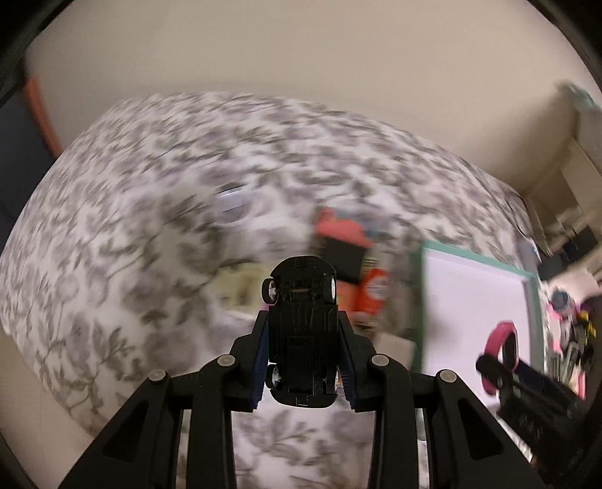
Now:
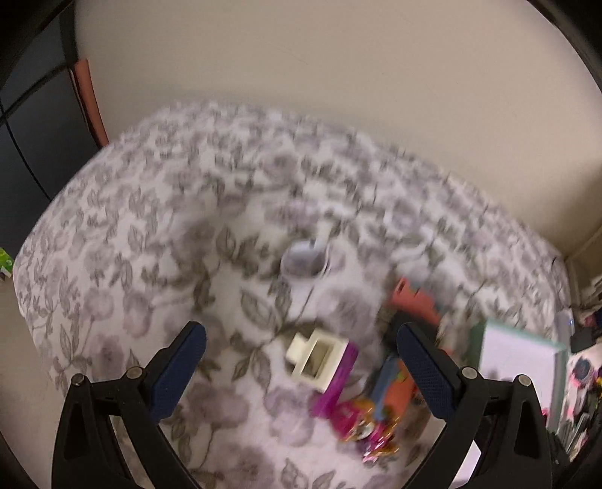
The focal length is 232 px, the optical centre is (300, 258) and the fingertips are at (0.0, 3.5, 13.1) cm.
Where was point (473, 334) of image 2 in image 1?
[416, 259]
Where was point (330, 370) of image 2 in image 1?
[259, 296]
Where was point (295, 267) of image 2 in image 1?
[225, 216]
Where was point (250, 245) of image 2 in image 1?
[187, 205]
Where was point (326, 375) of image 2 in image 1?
[255, 302]
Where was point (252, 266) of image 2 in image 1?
[189, 222]
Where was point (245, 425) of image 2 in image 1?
[195, 367]
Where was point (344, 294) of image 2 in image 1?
[272, 233]
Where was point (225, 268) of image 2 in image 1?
[167, 229]
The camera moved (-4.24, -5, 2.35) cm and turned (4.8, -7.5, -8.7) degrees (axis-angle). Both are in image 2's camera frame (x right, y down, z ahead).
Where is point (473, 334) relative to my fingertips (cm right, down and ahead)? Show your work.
Match in image 1: (416, 259)
Lens distortion: too large to triangulate
Depth ≈ 22.2 cm
Right of the camera ≈ 22.1 cm
Down from the camera ≈ 9.6 cm
From the fingertips = (right, down, depth) - fingertips = (22.1, 9.6, 22.2) - (0.0, 3.5, 13.1) = (22.1, 6.1, 9.1) cm
Between the fingers? no
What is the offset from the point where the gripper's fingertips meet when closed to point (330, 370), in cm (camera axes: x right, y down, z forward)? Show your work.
Match in image 1: (259, 296)
Lens distortion: too large to triangulate
Depth ≈ 18.5 cm
Right of the camera ≈ 2.7 cm
Down from the camera ≈ 9.8 cm
From the fingertips = (right, down, depth) - fingertips = (2.7, 9.8, 18.5) - (0.0, 3.5, 13.1) = (2.7, 6.3, 5.4) cm
Between the fingers? no
